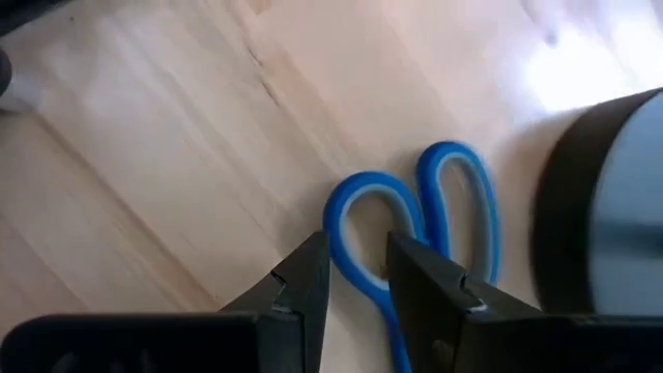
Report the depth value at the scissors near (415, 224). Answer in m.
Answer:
0.134
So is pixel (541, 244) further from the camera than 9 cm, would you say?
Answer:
Yep.
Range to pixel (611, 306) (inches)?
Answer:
5.2
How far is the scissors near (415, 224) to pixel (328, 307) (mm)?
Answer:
47
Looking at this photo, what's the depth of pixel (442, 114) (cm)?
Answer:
14.3
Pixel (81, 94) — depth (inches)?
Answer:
4.3
